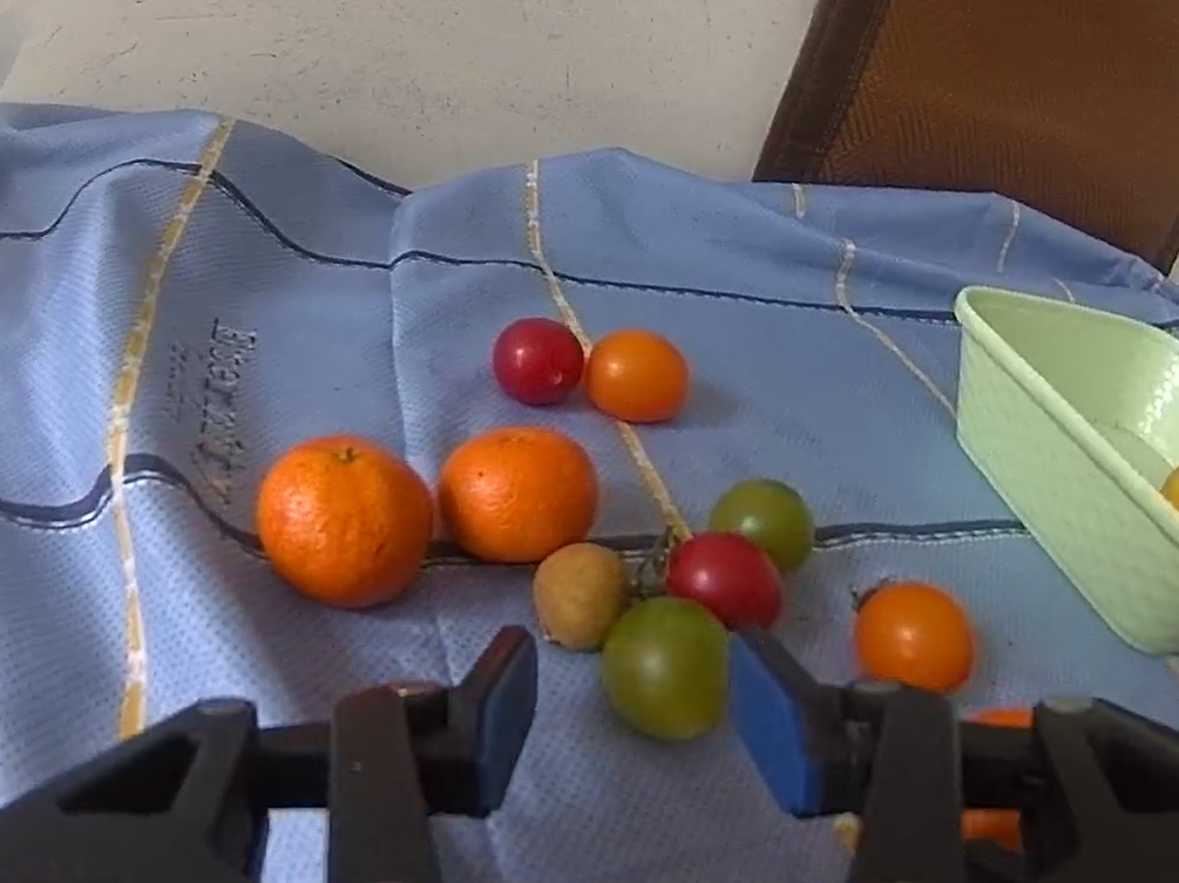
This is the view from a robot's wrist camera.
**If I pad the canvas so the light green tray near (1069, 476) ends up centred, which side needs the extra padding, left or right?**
right

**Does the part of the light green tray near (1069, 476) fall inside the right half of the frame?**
yes

